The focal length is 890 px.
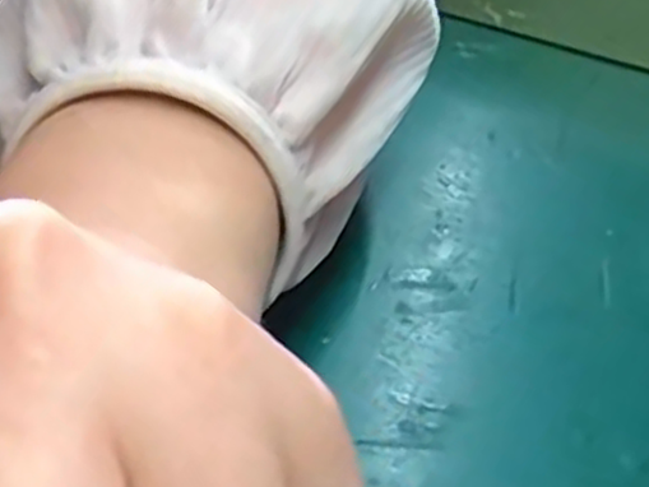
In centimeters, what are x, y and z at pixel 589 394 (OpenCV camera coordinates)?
(7.1, 4.1, 24.3)

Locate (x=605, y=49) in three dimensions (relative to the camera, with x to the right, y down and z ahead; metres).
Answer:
(0.111, -0.077, 0.368)

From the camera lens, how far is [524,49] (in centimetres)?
37.2

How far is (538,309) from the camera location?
0.861ft

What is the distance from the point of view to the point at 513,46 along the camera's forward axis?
373 mm

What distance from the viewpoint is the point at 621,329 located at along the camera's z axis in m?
0.261

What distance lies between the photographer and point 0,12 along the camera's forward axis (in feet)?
0.723

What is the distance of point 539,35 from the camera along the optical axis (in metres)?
0.374

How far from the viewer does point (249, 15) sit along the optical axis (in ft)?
0.653

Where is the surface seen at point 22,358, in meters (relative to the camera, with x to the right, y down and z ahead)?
(-0.026, 0.010, 0.074)

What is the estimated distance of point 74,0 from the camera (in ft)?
0.632

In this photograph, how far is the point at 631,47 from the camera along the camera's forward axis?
36.5 cm
